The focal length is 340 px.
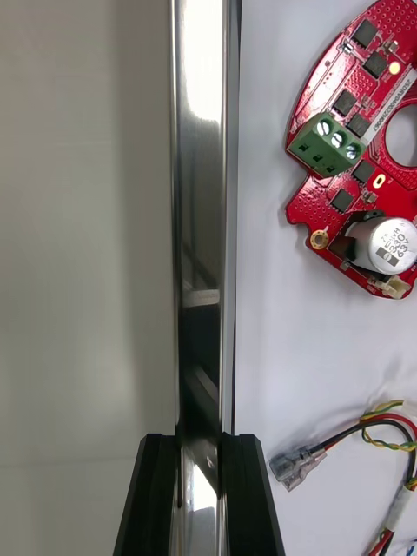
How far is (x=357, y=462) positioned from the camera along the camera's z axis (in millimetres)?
171

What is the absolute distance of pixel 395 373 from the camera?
0.16 metres

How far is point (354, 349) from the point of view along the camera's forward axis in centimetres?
15.3

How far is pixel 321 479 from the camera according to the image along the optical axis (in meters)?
0.17

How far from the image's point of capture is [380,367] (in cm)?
15.8

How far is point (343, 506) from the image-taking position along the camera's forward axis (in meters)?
0.18
